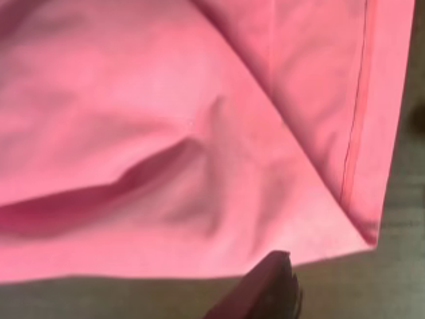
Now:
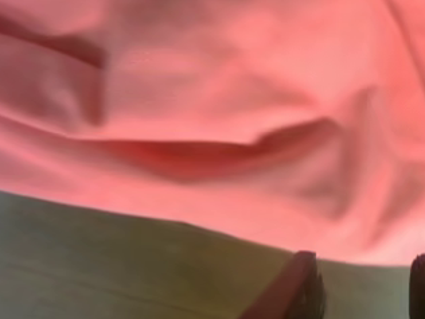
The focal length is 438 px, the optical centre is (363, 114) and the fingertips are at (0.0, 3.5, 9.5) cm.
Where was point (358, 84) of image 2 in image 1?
[208, 97]
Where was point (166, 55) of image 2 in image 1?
out of view
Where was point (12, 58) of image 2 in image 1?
out of view
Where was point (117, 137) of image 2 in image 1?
out of view
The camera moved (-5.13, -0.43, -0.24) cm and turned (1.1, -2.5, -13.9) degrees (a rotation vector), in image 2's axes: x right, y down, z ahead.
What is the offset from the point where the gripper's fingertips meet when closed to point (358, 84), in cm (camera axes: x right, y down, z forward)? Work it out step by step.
Match in image 1: (208, 97)
Lens distortion: small
With the camera's turn undone = (208, 97) rotated by (-1.1, 2.5, 13.9) degrees = (237, 72)
Parallax in x = 237 − 358 = -121 px
Pixels from centre = 237 − 363 = -126 px
Depth = (focal length × move right − pixels from centre × move ahead) / parallax = (438 × (-5.13) − (-126) × (-0.24)) / (-121) = (-2246.94 − 30.24) / (-121) = -2277.18 / (-121) = 18.8 cm
Right of the camera = (x − centre x) × depth / focal length = (358 − 363) × 18.8 / 438 = -0.2 cm
Down from the camera = (y − centre y) × depth / focal length = (84 − 114) × 18.8 / 438 = -1.3 cm
Offset = (right, down, depth) − fingertips = (-0.2, -1.3, 18.8) − (0.0, 3.5, 9.5) = (-0.2, -4.8, 9.3) cm
Between the fingers? no
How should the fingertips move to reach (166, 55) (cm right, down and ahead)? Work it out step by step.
Match in image 1: out of view, so can't triangulate
Depth by eye ≈ 18.0 cm
Right of the camera = (x − centre x) × depth / focal length = (166 − 363) × 18.0 / 438 = -8.1 cm
Down from the camera = (y − centre y) × depth / focal length = (55 − 114) × 18.0 / 438 = -2.4 cm
Offset = (right, down, depth) − fingertips = (-8.1, -2.4, 18.0) − (0.0, 3.5, 9.5) = (-8.1, -5.9, 8.5) cm
Between the fingers? no
